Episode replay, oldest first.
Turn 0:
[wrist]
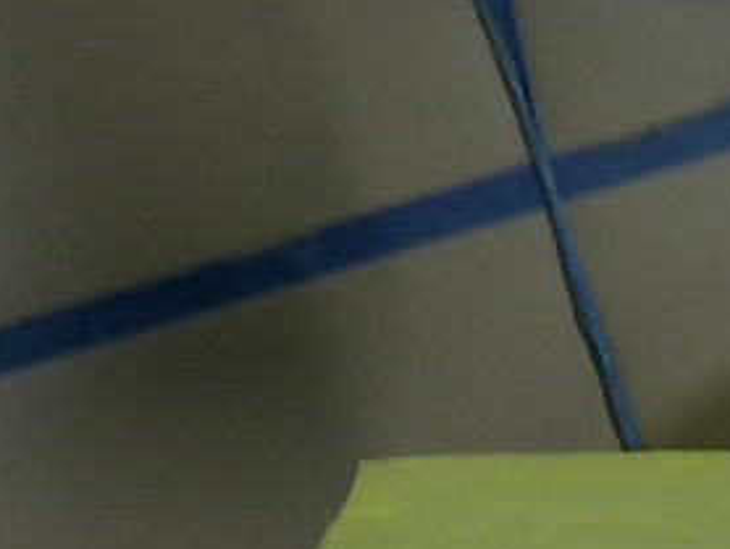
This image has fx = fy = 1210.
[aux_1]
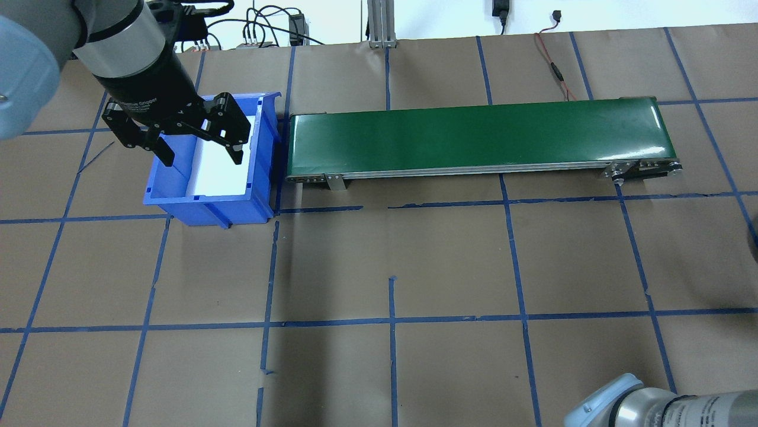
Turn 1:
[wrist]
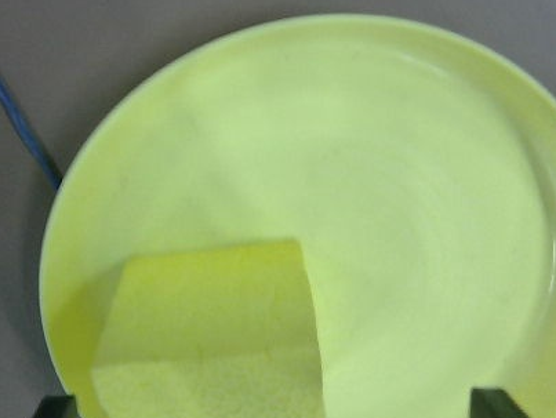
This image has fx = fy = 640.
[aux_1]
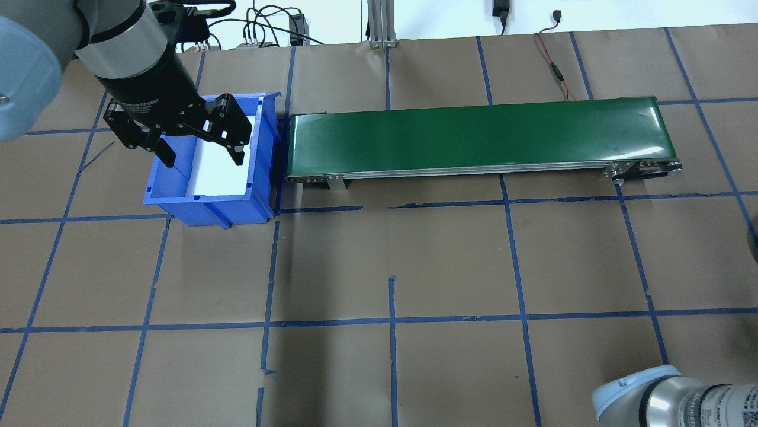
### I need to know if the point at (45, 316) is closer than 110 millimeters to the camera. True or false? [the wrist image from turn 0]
false

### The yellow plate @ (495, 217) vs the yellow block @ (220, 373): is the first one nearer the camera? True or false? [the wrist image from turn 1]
false

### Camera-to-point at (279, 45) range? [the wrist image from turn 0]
about 237 millimeters

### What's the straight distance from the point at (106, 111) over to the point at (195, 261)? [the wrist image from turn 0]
about 35 millimeters

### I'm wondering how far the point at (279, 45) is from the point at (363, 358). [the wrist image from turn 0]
about 69 millimeters

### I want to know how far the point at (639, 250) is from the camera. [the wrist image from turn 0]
about 246 millimeters

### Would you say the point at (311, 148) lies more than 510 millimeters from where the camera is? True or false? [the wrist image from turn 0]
false

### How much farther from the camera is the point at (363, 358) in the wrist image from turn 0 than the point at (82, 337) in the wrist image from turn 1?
39 millimeters

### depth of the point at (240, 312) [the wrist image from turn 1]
about 190 millimeters

